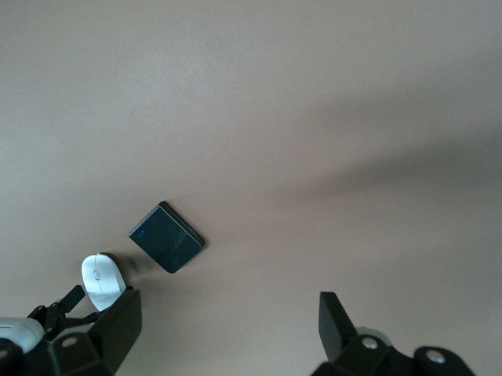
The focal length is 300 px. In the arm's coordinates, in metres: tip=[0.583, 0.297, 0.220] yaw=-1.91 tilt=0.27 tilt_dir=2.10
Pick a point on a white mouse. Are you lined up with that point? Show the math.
White mouse: at (103, 281)
Going straight down, the gripper lands at: (273, 181)
Error right in the image ~ -0.247 m
Error up in the image ~ -0.158 m
Image right, in the arm's axes = (cos(yaw), sin(yaw)) = (cos(-1.91), sin(-1.91)) = (-0.333, -0.943)
Image up, in the arm's axes = (-sin(yaw), cos(yaw)) = (0.943, -0.333)
Move = error right * image right + error up * image up = -0.247 * (-0.333, -0.943) + (-0.158) * (0.943, -0.333) = (-0.067, 0.286) m
Target = tip + move = (0.583, 0.297) + (-0.067, 0.286) = (0.516, 0.583) m
Distance to move = sqrt((-0.067)**2 + 0.286**2) = 0.294 m
Lined up (within 0.02 m)? 0.294 >= 0.02, so no
